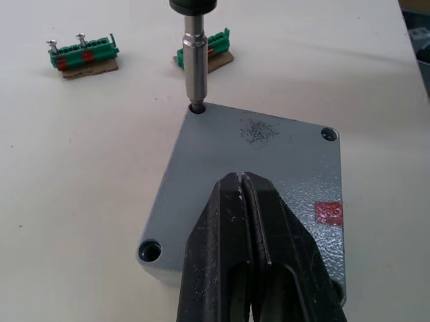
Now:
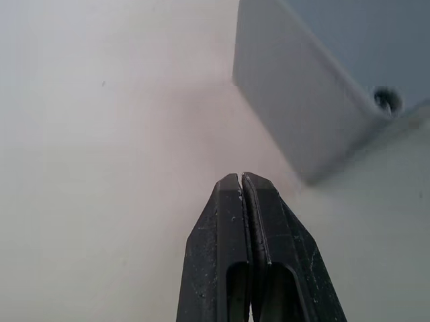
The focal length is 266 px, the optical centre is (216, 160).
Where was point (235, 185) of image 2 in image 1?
on the gripper
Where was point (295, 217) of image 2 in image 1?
on the gripper
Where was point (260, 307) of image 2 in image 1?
on the gripper
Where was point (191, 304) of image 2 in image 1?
on the gripper
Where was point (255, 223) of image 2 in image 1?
on the gripper
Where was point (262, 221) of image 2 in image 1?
on the gripper
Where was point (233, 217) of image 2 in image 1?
on the gripper
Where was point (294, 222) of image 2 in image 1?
on the gripper
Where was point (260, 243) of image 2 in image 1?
on the gripper
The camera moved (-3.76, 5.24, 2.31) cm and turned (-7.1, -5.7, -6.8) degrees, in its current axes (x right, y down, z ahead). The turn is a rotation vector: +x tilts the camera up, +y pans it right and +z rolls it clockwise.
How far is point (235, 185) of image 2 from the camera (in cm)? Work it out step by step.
Same point in image 1: it moves with the camera, so can't triangulate
Depth ≈ 8.0 cm
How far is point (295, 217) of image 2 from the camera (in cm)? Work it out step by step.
Same point in image 1: it moves with the camera, so can't triangulate
Depth ≈ 7.4 cm
